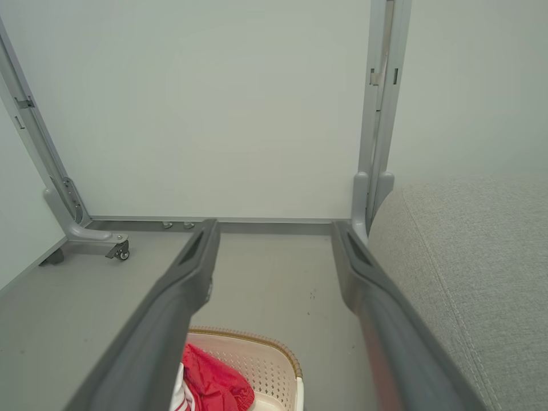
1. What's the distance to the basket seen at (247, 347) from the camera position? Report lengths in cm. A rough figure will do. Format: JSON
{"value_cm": 48}
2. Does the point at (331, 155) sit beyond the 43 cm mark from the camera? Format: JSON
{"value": true}
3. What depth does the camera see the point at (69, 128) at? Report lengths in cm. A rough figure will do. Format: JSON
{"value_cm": 84}
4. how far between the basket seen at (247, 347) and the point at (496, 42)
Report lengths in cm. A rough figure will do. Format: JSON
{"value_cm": 82}
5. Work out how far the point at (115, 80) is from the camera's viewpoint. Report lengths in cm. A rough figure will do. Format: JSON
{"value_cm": 75}
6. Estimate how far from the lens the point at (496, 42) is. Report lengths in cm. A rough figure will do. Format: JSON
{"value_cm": 61}
